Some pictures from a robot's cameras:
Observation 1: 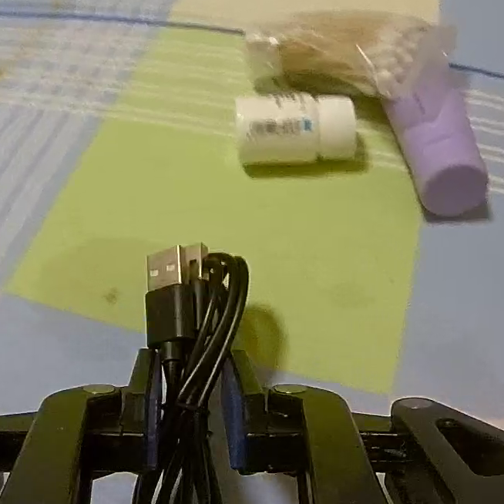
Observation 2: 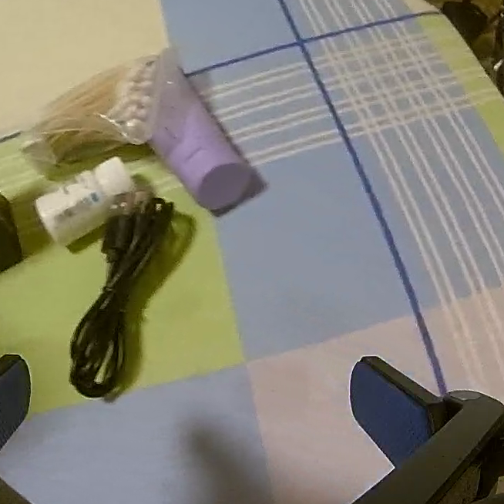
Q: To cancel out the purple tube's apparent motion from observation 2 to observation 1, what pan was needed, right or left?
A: right
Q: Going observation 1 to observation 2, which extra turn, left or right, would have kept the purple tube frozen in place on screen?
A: left
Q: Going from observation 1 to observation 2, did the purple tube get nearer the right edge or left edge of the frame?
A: left edge
